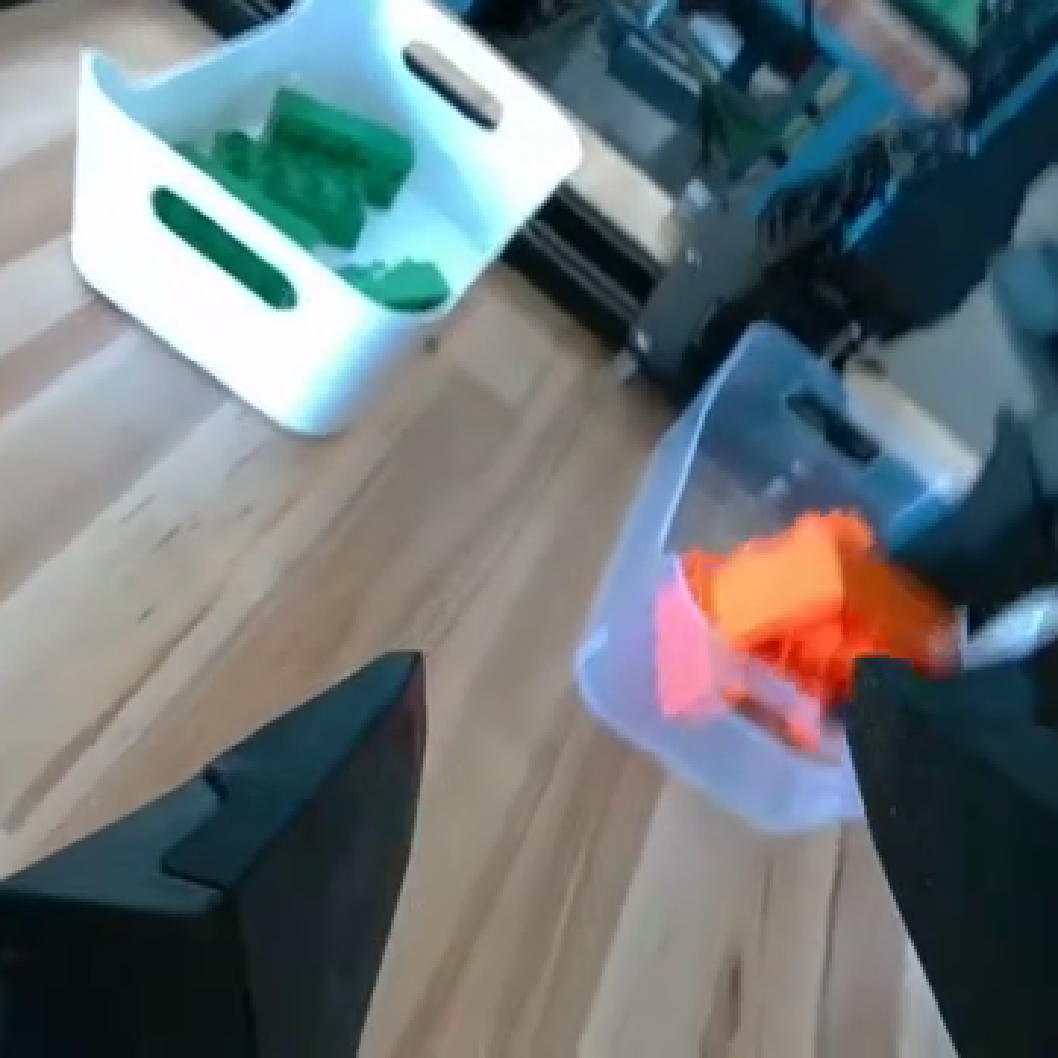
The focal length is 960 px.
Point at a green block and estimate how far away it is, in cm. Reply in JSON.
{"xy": [315, 127], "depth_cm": 42.6}
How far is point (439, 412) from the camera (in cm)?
41.6
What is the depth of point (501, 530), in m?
0.399
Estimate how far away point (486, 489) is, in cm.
40.8
